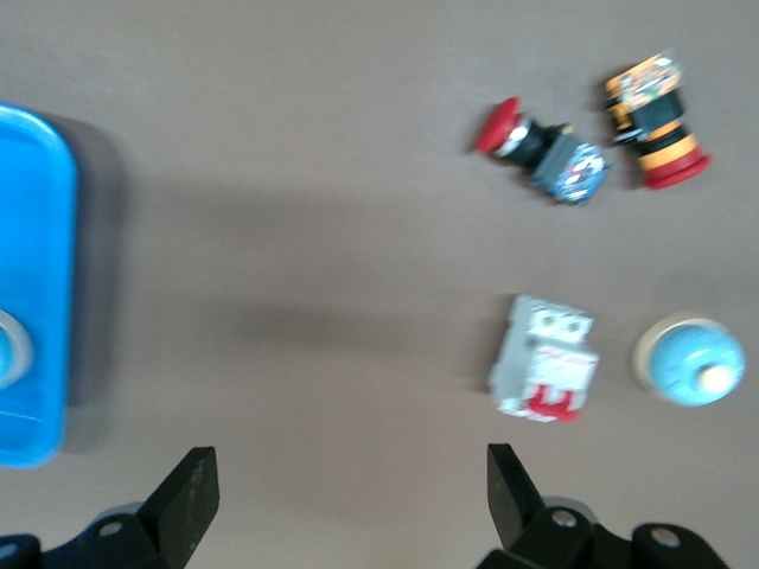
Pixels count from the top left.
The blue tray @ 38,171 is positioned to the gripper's left.
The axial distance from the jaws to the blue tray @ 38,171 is 6.7 inches.
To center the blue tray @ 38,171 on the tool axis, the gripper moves 8.9 inches to the left and 4.8 inches up.
